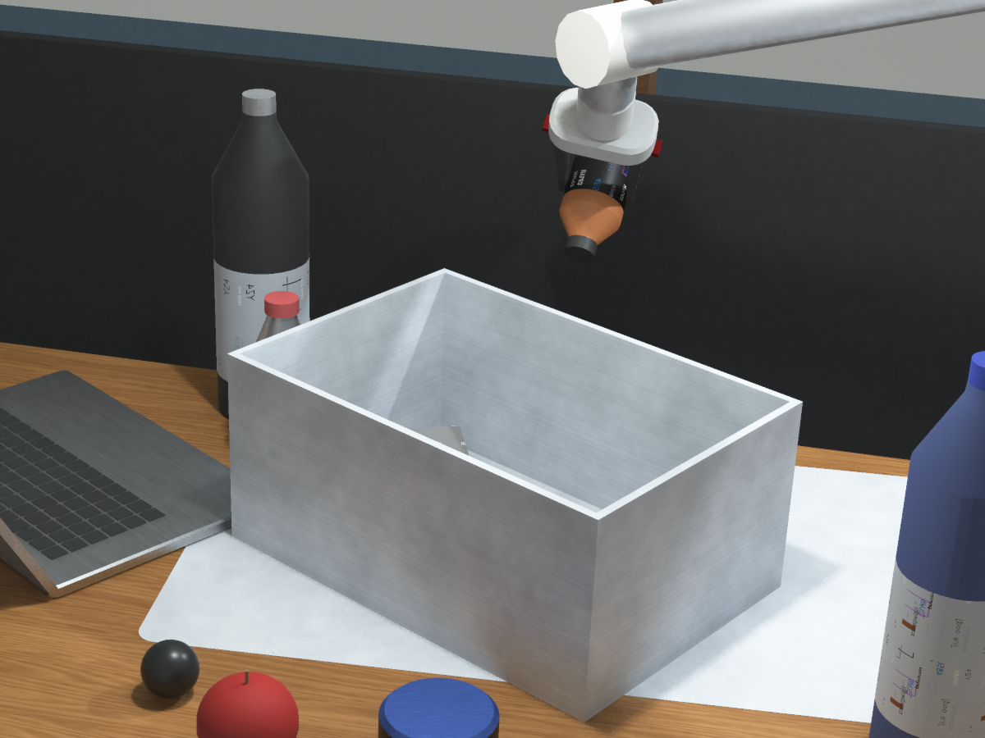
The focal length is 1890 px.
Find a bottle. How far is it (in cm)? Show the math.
Location: (257, 230)
Edges: (213, 254), (309, 252)
Size in the image = √((309 − 213)² + (254 − 252)²) = 96 px
Actual size ≈ 8.7 cm
Depth = focal length × actual size / size in the image = 1890 × 8.7 / 96 = 171.3 cm
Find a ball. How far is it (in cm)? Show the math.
Location: (170, 668)
Edges: (140, 669), (199, 669)
Size in the image = 199 − 140 = 59 px
Actual size ≈ 4.2 cm
Depth = focal length × actual size / size in the image = 1890 × 4.2 / 59 = 134.5 cm
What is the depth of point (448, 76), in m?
1.96
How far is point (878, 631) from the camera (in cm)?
150.3
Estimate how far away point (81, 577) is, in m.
1.51
